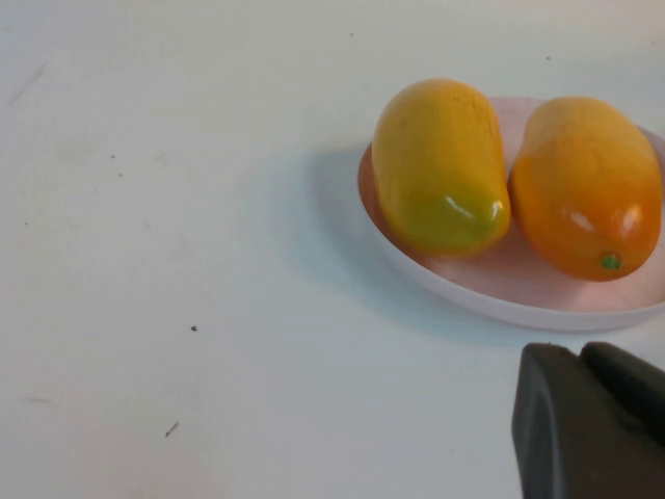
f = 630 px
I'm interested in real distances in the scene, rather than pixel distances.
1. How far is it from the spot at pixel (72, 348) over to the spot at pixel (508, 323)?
19.4 cm
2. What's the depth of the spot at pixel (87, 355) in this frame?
27.8 cm
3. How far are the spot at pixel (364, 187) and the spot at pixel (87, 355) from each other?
15.8 cm
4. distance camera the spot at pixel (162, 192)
36.4 cm
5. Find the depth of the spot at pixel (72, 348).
28.1 cm
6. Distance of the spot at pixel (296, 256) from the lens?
31.9 cm
